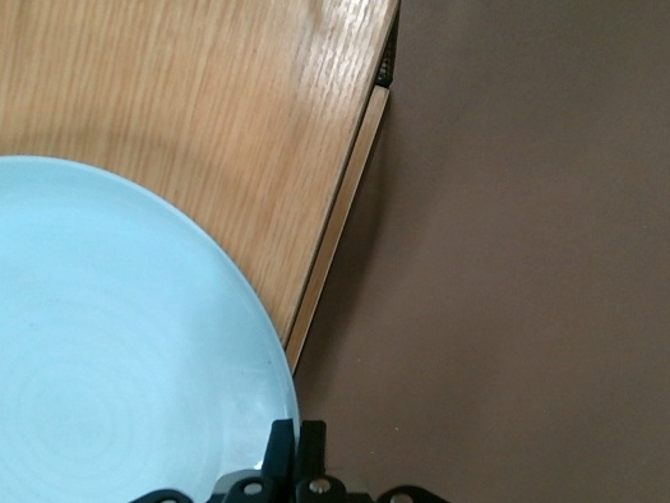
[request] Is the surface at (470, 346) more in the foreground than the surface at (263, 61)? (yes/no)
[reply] No
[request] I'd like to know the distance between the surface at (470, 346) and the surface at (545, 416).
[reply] 7.1 centimetres
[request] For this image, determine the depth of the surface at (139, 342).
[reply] 16.8 centimetres
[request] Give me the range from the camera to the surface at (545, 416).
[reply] 32.9 centimetres
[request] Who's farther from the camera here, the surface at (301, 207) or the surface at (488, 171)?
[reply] The surface at (488, 171)
